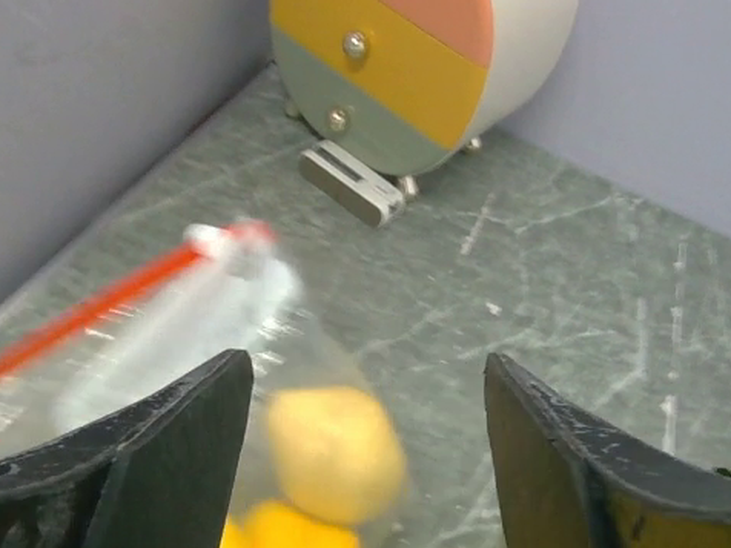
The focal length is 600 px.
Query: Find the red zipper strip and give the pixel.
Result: (71, 326)
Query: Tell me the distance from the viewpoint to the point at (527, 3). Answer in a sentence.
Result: The point at (527, 3) has a depth from the camera of 47.4 cm.
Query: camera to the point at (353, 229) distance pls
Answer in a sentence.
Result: From the lens, the point at (353, 229) is about 56.5 cm away.
